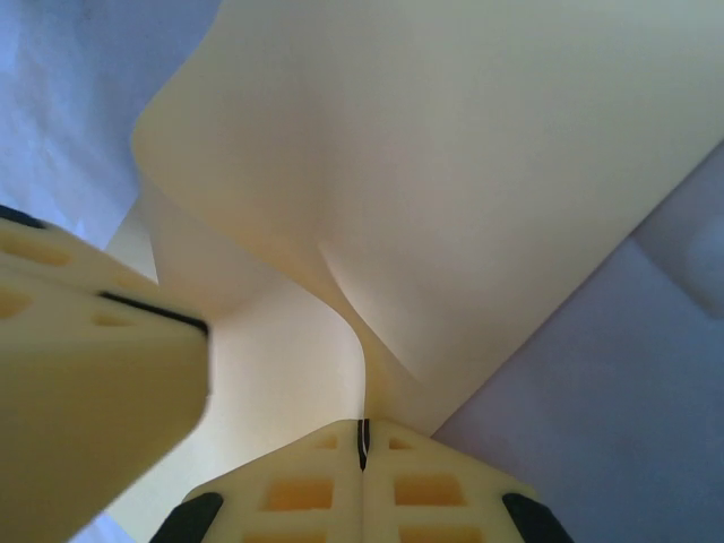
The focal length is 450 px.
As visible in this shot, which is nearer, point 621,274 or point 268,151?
point 621,274

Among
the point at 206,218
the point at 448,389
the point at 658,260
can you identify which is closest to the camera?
the point at 658,260

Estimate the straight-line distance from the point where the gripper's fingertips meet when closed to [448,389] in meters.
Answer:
0.023

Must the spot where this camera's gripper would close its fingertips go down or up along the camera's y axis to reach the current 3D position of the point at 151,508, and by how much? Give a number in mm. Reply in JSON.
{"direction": "down", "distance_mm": 45}

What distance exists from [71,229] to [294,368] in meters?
0.103

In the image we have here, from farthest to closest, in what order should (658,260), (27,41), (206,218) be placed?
(27,41)
(206,218)
(658,260)

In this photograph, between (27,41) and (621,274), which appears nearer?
(621,274)

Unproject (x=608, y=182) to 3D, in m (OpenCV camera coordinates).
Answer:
(0.036, -0.014, 0.064)

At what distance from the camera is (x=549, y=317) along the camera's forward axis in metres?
0.072

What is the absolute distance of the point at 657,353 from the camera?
6.5 cm

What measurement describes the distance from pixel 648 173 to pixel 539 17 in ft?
0.092

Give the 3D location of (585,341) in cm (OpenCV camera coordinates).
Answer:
(3.5, 1.0, 7.0)

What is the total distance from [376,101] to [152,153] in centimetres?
7.1

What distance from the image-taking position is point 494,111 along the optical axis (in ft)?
0.234

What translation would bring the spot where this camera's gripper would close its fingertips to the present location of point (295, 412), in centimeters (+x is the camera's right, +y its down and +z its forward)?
(-1.7, -0.3, 1.3)

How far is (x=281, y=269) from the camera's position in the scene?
0.102m

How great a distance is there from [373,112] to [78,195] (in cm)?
11.4

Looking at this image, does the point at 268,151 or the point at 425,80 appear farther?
the point at 268,151

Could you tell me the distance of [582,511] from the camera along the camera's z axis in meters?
0.074

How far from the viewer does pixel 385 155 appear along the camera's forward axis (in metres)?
0.083

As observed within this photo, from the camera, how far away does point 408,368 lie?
88 mm

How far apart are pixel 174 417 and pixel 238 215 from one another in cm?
5.4

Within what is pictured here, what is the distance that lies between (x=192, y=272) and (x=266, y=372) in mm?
34

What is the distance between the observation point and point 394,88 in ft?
0.262

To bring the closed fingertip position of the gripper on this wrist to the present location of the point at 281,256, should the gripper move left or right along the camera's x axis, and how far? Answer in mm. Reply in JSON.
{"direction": "left", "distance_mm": 19}

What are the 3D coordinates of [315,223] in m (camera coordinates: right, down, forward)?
(-0.010, -0.011, 0.094)

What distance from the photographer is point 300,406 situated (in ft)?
0.347
